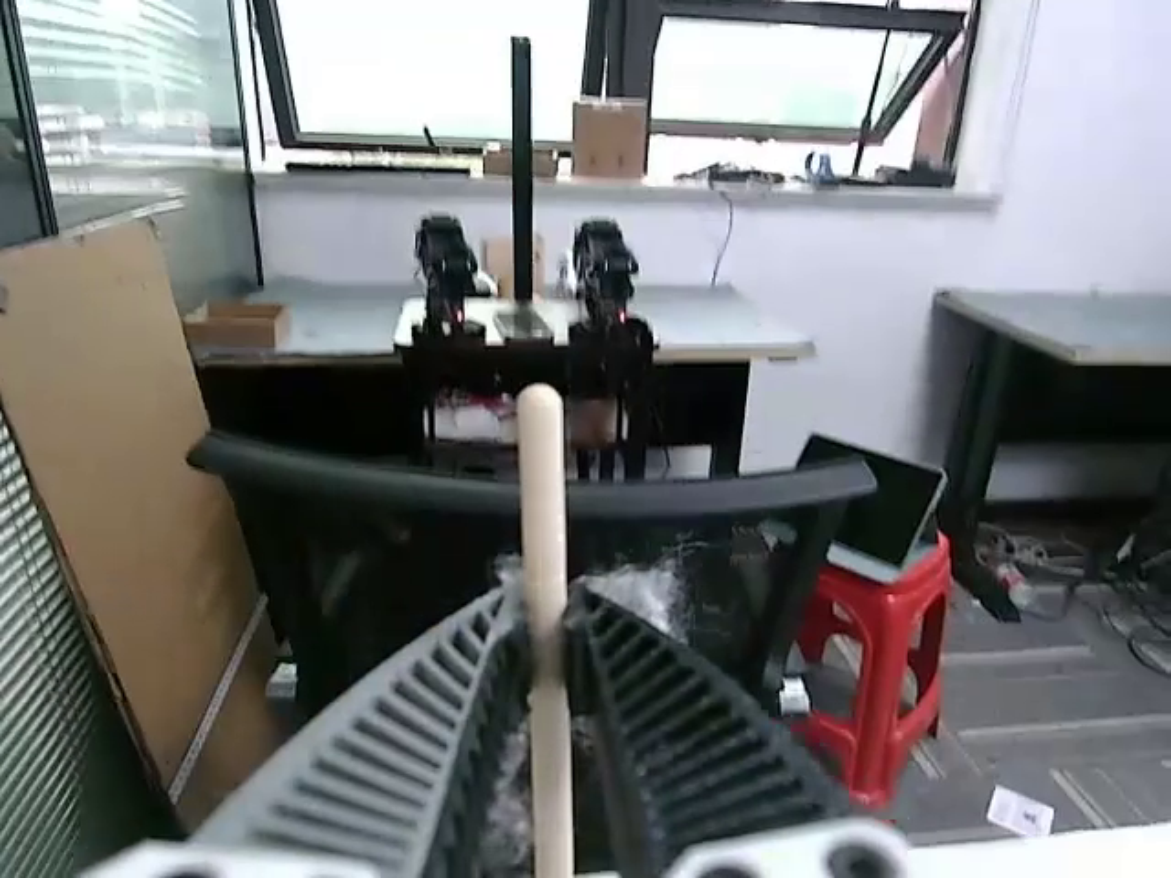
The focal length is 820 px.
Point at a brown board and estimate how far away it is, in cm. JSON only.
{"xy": [99, 392], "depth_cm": 102.3}
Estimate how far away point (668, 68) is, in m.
1.948
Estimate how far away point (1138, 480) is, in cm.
235.2
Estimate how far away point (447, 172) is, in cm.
180.2
